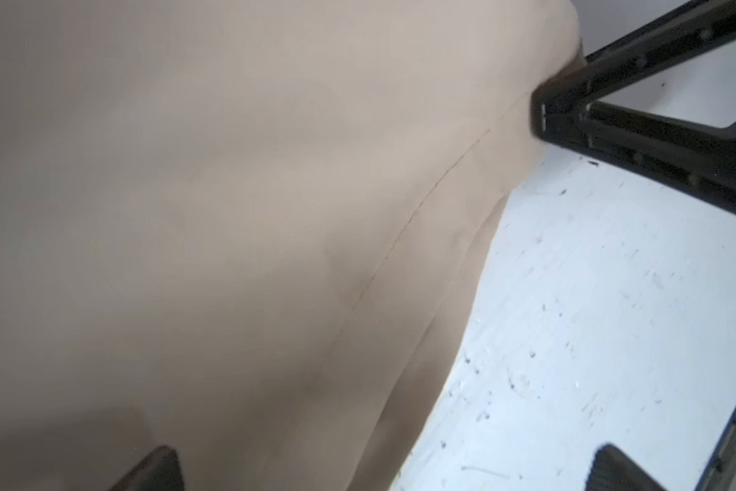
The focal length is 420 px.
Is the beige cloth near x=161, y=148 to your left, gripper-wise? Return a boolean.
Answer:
true
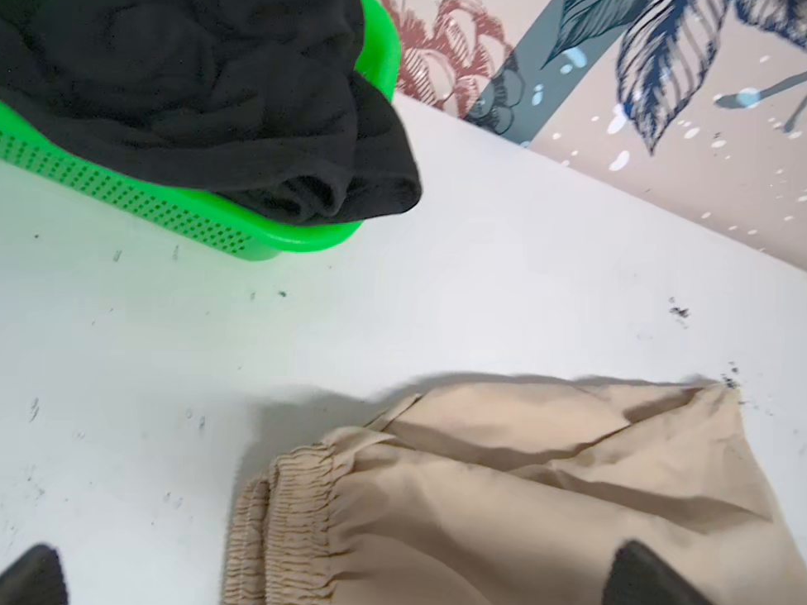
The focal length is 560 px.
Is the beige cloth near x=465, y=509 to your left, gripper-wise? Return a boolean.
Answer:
false
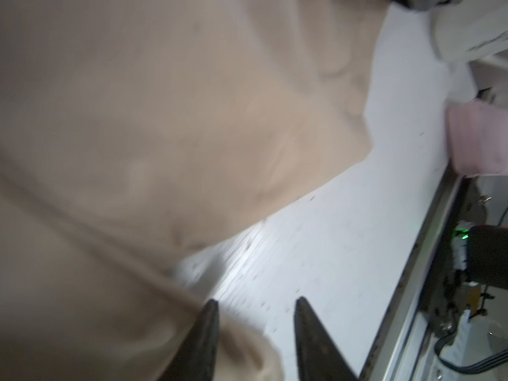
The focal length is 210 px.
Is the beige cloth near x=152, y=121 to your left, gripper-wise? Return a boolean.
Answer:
true
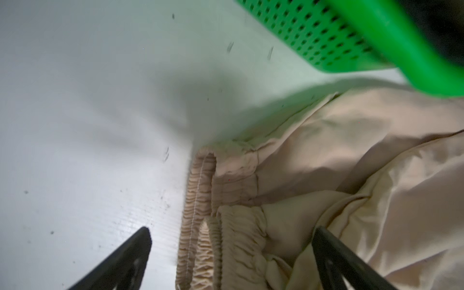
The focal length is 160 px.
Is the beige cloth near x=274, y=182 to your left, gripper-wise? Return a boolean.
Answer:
false
